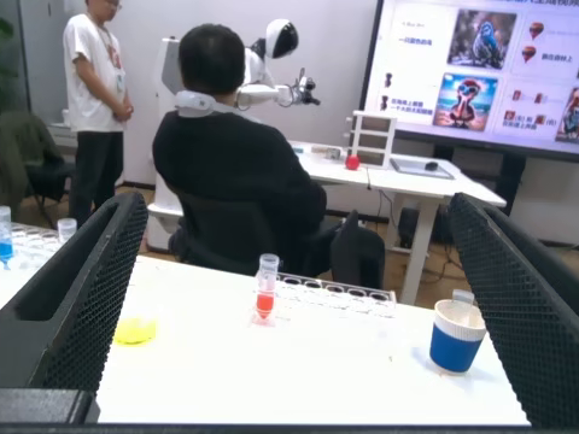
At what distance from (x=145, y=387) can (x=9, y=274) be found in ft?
1.400

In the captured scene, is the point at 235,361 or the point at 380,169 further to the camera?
the point at 380,169

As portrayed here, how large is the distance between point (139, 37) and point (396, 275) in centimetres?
291.1

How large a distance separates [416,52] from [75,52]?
2220 millimetres

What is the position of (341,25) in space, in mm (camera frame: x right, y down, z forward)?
(406, -1490, 3084)

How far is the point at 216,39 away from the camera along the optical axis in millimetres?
1114

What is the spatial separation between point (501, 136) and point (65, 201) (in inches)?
134.70

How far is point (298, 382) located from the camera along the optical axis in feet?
1.770

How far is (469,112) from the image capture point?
285.7cm

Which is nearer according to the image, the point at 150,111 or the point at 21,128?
the point at 21,128

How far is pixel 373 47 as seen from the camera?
2864 millimetres

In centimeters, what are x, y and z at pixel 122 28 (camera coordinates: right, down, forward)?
(-146.4, -165.3, 335.3)

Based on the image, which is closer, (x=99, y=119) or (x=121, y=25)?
(x=99, y=119)

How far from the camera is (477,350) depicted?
1.901 feet

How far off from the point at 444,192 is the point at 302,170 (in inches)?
34.83

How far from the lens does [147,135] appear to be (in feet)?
12.120

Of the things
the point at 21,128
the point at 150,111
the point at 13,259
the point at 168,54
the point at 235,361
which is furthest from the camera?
the point at 150,111

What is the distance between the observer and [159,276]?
0.774 m

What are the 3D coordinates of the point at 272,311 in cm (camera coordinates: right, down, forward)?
(-3.2, 16.9, 69.8)

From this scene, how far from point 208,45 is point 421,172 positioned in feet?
4.585

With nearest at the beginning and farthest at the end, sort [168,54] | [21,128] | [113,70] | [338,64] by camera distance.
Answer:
1. [168,54]
2. [113,70]
3. [21,128]
4. [338,64]

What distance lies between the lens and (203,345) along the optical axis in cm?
59.1

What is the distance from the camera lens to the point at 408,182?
1.880m
